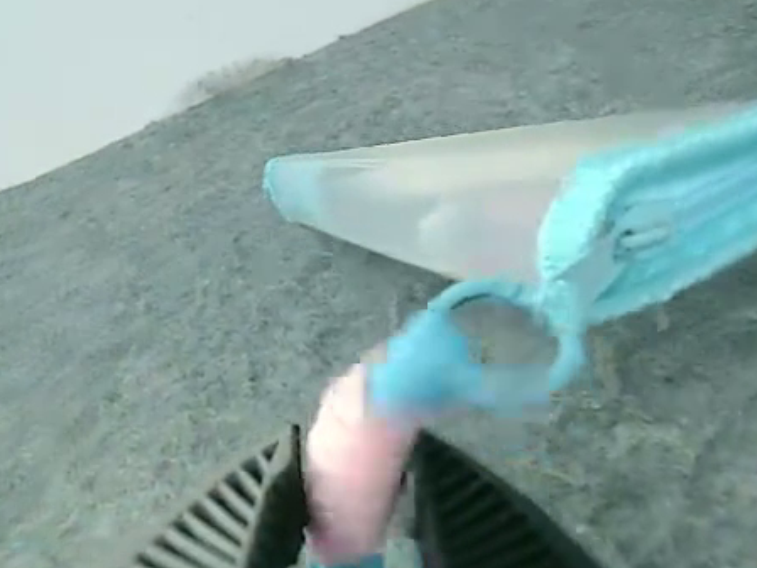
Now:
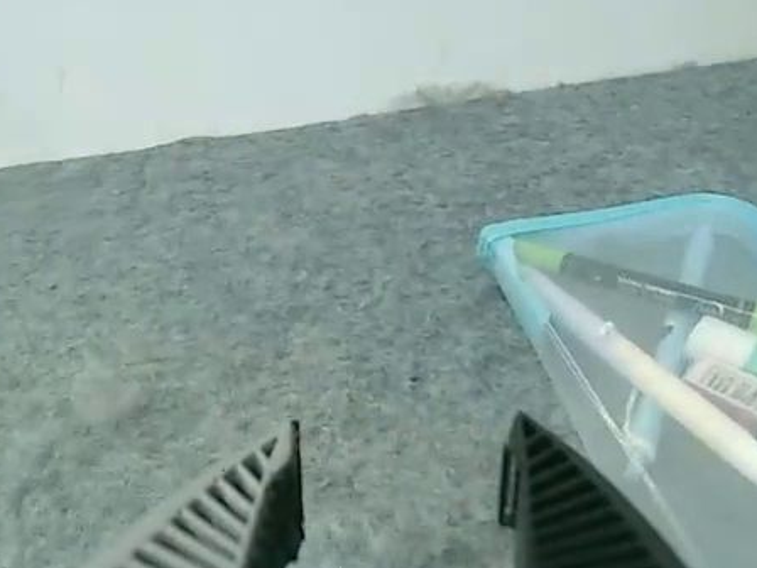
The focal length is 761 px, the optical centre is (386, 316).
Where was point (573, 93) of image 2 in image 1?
[354, 43]
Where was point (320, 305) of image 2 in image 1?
[144, 332]
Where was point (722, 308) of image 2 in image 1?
moved
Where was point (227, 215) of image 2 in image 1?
[29, 268]
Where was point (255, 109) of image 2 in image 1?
[37, 148]
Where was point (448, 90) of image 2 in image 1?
[226, 74]
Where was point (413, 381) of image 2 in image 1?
[252, 381]
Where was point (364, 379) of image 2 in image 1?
[202, 395]
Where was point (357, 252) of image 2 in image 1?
[171, 266]
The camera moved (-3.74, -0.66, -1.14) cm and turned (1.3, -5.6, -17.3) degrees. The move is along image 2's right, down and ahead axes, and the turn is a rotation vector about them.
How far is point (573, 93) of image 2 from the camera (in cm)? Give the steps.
Match in image 1: (354, 43)
Lens distortion: small
Without the rotation = (354, 43) rotated by (-1.3, 5.6, 17.3) degrees = (507, 75)
Parallax in x = 507 - 573 = -66 px
Pixels from centre = 507 - 386 = 121 px
Depth = (focal length × move right - pixels from centre × move ahead) / parallax = (761 × (-3.74) - 121 × (-1.14)) / (-66) = (-2846.14 - (-137.94)) / (-66) = -2708.2 / (-66) = 41.0 cm
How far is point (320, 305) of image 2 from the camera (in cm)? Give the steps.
Match in image 1: (144, 332)
Lens distortion: small
Without the rotation = (144, 332) rotated by (-1.3, 5.6, 17.3) degrees = (226, 289)
Parallax in x = 226 - 320 = -94 px
Pixels from centre = 226 - 386 = -160 px
Depth = (focal length × move right - pixels from centre × move ahead) / parallax = (761 × (-3.74) - (-160) × (-1.14)) / (-94) = (-2846.14 - 182.4) / (-94) = -3028.54 / (-94) = 32.2 cm
